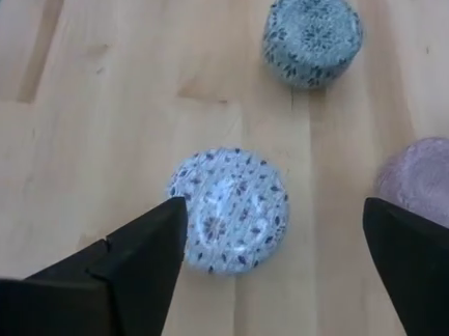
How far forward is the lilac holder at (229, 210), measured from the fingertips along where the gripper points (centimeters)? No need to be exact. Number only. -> 4
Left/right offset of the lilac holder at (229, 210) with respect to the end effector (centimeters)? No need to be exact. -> 2 left
